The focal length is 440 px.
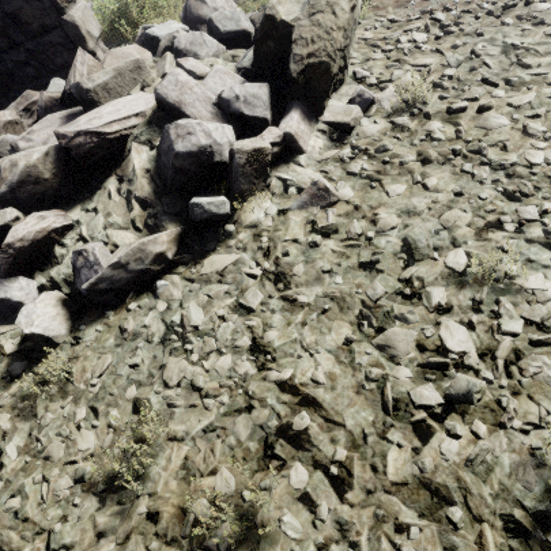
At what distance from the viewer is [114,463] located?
93.7 inches

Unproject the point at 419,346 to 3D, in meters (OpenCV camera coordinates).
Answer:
(0.83, 0.42, 2.46)

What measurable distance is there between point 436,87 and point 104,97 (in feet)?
9.80

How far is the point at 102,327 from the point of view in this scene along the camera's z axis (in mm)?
3293

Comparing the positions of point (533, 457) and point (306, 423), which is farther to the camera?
point (306, 423)

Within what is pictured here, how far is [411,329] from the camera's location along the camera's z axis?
8.24 ft

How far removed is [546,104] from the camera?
3458mm

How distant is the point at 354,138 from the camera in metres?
3.87

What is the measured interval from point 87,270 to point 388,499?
256cm

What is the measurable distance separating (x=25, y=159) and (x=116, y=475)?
2.61 m

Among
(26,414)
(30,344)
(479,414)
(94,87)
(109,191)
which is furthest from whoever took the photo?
(94,87)

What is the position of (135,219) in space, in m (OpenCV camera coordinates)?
(-1.13, -0.44, 3.62)

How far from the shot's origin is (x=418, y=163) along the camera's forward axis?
11.3ft

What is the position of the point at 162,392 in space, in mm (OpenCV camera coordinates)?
(-725, 764, 2778)

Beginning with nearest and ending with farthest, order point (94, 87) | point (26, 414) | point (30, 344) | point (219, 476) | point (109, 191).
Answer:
point (219, 476) → point (26, 414) → point (30, 344) → point (109, 191) → point (94, 87)

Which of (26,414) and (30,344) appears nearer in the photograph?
(26,414)

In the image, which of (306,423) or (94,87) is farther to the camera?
(94,87)

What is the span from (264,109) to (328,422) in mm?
2597

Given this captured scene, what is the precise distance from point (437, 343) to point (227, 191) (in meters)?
2.06

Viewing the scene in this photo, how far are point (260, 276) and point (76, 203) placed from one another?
189 centimetres

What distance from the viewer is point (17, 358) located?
3.35m

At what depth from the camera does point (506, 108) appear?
356 cm

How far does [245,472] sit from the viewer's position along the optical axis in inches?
88.9
